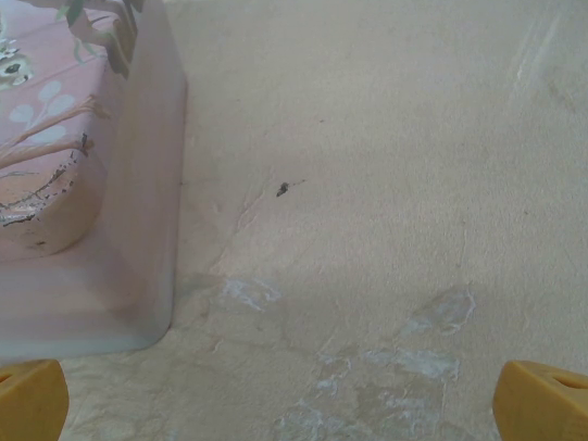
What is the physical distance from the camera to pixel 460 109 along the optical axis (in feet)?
0.756

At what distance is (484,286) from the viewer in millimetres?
169

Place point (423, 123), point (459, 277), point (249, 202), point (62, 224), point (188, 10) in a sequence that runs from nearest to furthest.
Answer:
point (62, 224) → point (459, 277) → point (249, 202) → point (423, 123) → point (188, 10)

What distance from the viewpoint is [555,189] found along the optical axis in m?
0.195

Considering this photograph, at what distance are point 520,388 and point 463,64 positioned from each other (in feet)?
0.709

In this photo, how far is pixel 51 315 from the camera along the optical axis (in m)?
0.129

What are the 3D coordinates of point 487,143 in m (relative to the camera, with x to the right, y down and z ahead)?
(0.096, -0.038, 0.214)

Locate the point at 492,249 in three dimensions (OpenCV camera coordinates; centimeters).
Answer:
(8.3, 1.2, 17.8)

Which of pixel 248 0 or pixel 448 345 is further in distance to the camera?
pixel 248 0

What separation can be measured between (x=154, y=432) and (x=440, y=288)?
0.388ft

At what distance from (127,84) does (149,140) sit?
0.085 ft

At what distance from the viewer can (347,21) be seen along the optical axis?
28.8cm

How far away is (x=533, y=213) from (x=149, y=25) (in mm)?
181

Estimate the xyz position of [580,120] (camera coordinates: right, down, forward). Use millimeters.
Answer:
(147, -52, 222)

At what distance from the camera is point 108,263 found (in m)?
0.117

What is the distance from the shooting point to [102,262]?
11.5 centimetres

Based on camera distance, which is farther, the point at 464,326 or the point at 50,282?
the point at 464,326

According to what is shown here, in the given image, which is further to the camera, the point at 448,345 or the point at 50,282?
the point at 448,345

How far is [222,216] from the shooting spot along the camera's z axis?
195mm

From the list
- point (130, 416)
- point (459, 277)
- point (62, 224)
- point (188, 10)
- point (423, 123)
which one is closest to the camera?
point (62, 224)

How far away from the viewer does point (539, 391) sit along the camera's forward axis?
0.263 ft

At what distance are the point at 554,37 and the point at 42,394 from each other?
0.315 meters

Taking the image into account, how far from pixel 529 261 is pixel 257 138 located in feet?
0.457
